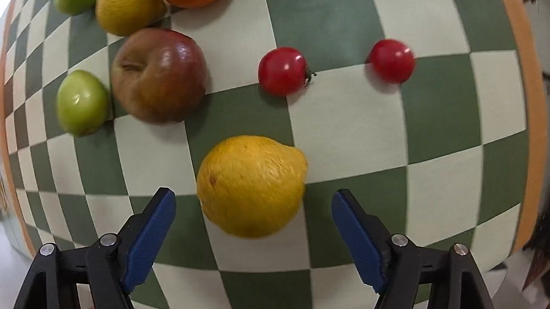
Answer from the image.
Q1. Suppose the robot picks up the yellow lemon seen at x=251, y=179, then the dark red fruit seen at x=392, y=58. Which way does its hand move between the picks, right or left?
A1. Right

Q2. Centered and lined up on top of the yellow lemon seen at x=251, y=179, would the dark red fruit seen at x=392, y=58 extend past both ends of it?
A2. No

Q3. If the arms must not cross, with one working from the image's left and the other from its right, which object goes to the left arm, the dark red fruit seen at x=392, y=58 or the yellow lemon seen at x=251, y=179?
A3. The yellow lemon

Q4. Which is nearer to bumping into the bottom border of the picture: the dark red fruit seen at x=392, y=58 or the yellow lemon seen at x=251, y=179?
A4. The yellow lemon

